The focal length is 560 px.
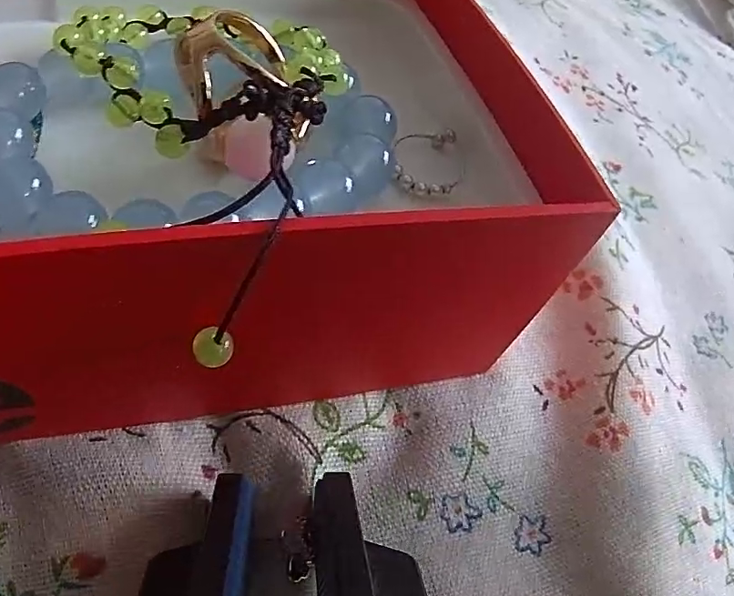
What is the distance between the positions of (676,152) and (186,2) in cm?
20.7

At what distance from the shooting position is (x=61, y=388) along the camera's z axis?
10.0cm

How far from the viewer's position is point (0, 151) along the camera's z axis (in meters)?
0.095

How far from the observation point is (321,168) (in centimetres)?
11.4

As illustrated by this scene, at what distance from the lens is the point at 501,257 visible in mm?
109

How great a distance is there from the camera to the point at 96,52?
0.101 meters

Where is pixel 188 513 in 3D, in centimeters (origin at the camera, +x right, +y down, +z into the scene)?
(-3.2, 3.9, 11.3)

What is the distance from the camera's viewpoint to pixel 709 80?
0.311 meters

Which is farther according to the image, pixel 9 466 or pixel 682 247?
pixel 682 247

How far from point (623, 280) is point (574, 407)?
0.049 metres

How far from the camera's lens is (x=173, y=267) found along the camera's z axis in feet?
0.274

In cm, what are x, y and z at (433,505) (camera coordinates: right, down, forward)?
(1.4, 4.2, 13.2)

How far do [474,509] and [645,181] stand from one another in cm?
15.3

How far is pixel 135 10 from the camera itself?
0.133 metres

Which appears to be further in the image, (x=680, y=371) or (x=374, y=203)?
(x=680, y=371)

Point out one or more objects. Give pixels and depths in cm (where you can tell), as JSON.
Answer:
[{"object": "tiny earring", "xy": [301, 547]}, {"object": "red box", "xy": [108, 328], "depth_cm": 9.0}]

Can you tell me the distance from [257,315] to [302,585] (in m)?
0.051

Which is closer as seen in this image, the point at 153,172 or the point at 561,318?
the point at 153,172
